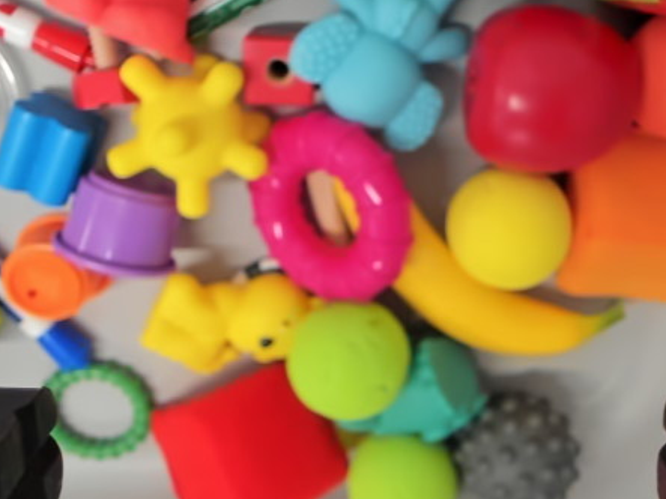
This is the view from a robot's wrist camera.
camera depth of pixel [463, 50]: 36 cm
Distance (pixel [247, 253], the blue bear @ [387, 35]): 15 cm
line length the grey spiky ball @ [516, 454] to pixel [531, 289]: 9 cm
pixel of the red apple: [549, 84]
